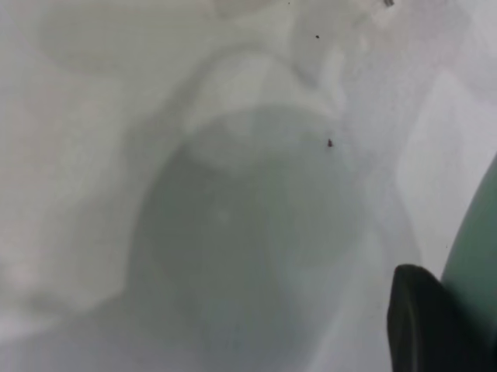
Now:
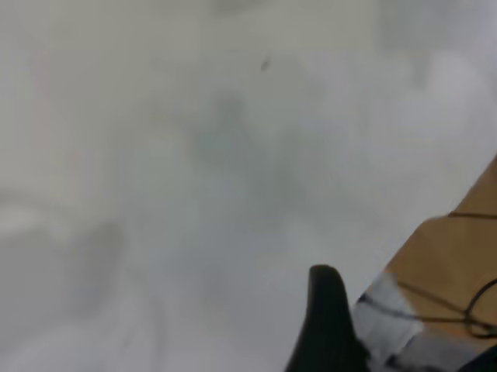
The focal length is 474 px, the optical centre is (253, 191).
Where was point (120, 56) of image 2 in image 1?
[132, 157]
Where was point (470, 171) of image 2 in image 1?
out of view
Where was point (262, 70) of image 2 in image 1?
[327, 141]
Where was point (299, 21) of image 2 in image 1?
[357, 66]
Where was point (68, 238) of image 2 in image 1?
out of view
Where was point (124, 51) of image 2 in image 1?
[137, 148]
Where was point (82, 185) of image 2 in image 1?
out of view
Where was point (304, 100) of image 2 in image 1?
[381, 174]
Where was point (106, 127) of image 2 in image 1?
[123, 288]
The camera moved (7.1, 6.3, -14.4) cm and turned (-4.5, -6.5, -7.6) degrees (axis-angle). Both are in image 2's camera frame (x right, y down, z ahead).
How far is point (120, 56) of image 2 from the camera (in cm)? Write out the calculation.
In image 1: (132, 157)
Lens distortion: small
Without the rotation = (132, 157) rotated by (4.5, 6.5, 7.6) degrees = (195, 108)
Shift in x = 195 - 120 = 75 px
Pixels from centre = 195 - 253 = -58 px
Depth = (focal length * move right - pixels from centre * move ahead) / shift = (474 * 7.1 - (-58) * (-14.4)) / 75 = (3365.4 - 835.2) / 75 = 2530.2 / 75 = 33.7 cm
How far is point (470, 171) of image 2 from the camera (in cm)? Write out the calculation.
In image 1: out of view, so can't triangulate
Depth by eye ~ 57.5 cm
